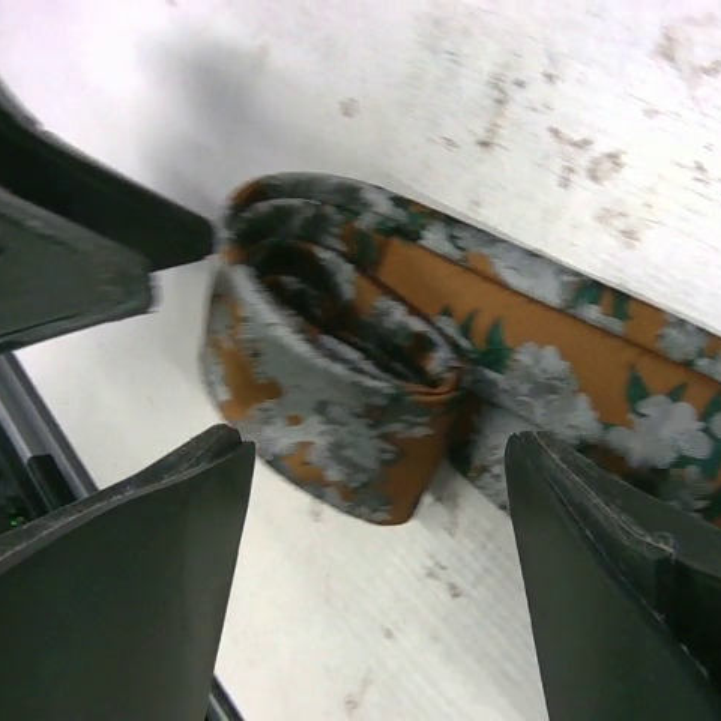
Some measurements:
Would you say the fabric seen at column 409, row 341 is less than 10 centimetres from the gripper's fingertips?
yes
